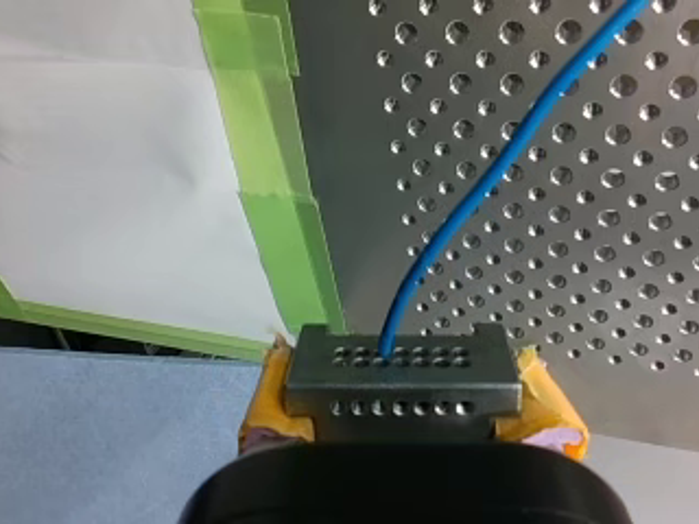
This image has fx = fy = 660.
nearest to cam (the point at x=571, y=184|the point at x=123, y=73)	The point at x=571, y=184.
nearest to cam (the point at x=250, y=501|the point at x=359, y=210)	The point at x=250, y=501.
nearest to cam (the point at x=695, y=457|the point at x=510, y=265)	The point at x=510, y=265.
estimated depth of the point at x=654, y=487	16.0 in.
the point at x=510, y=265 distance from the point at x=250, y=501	9.8 in.
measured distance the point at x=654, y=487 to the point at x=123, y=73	15.4 in.
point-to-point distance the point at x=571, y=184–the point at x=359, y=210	4.1 in.
